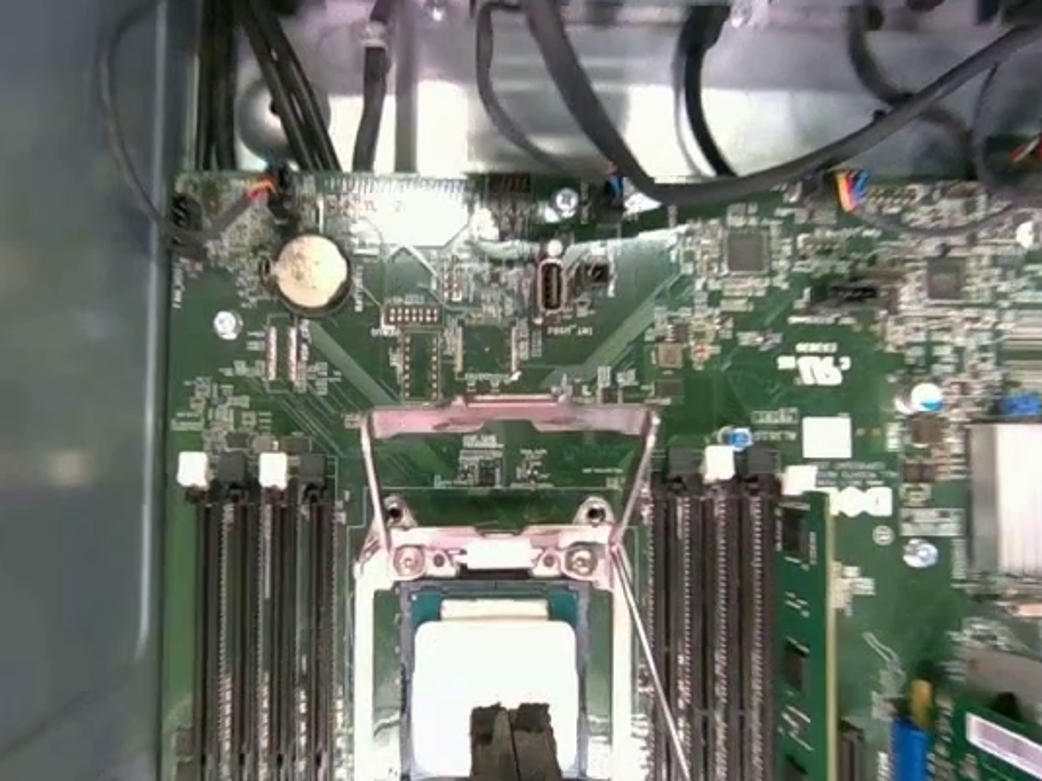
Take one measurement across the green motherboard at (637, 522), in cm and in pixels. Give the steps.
Physical size ≈ 23.0 cm
Edge pixels: (166, 514), (1008, 530)
Size in pixels = √((1008 − 166)² + (530 − 514)²) = 842 px
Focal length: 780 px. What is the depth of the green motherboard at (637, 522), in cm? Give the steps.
Depth = focal length × physical size ÷ size in pixels = 780 × 23.0 ÷ 842 = 21.3 cm
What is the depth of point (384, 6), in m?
0.230
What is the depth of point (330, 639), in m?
0.210
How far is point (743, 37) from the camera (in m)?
0.237
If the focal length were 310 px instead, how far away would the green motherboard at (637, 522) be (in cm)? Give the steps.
Depth = focal length × physical size ÷ size in pixels = 310 × 23.0 ÷ 842 = 8.5 cm
